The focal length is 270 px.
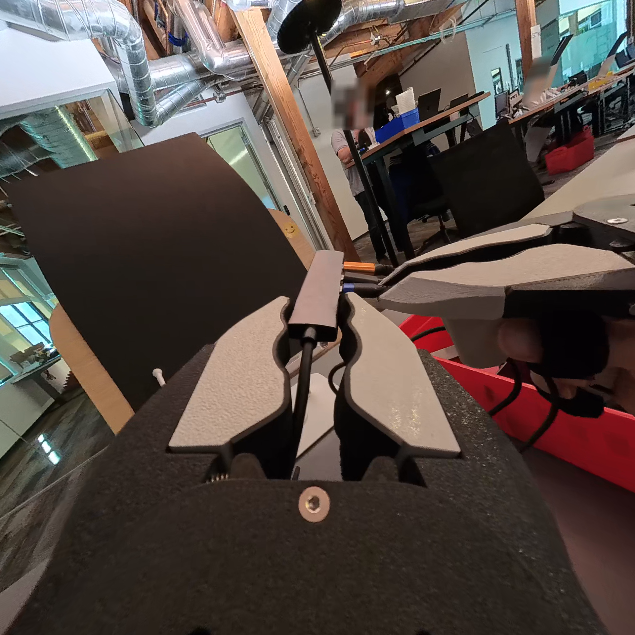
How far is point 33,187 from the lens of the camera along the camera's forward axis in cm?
37.4

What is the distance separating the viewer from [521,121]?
10.578 ft

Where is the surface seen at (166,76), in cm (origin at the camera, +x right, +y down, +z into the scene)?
(-147.4, -234.8, 259.6)

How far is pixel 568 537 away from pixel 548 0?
795.2 centimetres

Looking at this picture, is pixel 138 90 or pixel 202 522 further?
pixel 138 90

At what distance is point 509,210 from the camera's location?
1.247m

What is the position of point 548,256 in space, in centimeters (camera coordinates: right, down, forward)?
(9.8, -2.6, 11.3)

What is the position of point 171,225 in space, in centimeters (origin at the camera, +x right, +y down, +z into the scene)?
(-20.9, -13.2, 38.1)

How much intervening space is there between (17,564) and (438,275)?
2737mm

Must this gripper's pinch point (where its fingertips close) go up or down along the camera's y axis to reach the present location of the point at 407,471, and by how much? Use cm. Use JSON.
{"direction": "down", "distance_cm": 4.5}

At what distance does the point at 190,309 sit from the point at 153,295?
4.9 centimetres

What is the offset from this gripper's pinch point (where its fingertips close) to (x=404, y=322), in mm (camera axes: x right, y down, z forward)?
(135, 16, 264)

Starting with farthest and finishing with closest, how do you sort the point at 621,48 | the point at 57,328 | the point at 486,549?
the point at 621,48, the point at 57,328, the point at 486,549

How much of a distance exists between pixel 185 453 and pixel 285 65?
4.241 metres

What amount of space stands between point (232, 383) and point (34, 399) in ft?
20.669

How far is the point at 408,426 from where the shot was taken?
6.8 centimetres

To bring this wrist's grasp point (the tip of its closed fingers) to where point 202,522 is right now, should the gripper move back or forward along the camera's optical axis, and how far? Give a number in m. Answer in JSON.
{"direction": "back", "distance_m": 0.097}

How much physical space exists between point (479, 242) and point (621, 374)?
0.091 metres

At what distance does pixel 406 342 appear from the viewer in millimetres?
97

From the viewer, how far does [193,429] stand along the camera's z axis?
6.6cm

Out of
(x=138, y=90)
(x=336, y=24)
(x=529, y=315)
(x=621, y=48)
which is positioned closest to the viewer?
(x=529, y=315)

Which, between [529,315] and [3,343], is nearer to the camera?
[529,315]

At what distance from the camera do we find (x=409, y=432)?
0.066 m

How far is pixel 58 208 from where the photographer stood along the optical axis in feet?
1.187

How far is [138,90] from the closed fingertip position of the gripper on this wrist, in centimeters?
334.0

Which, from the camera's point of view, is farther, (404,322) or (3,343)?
(3,343)

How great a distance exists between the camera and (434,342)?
0.436 metres
